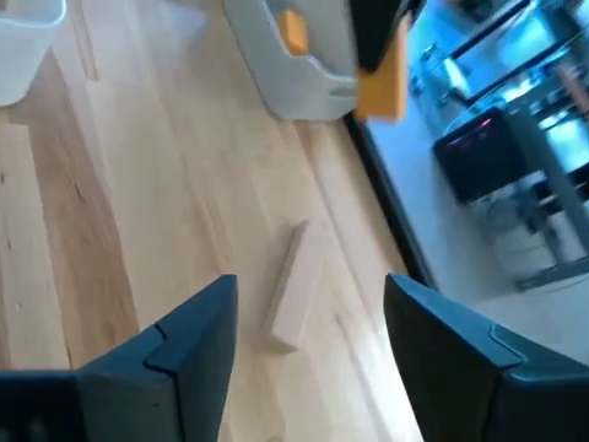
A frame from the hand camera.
jaw alignment to the plain light-wood plank at (290, 301): Left by 0cm, down by 12cm.
the plain light-wood plank at (290, 301) distance from lens: 33cm.
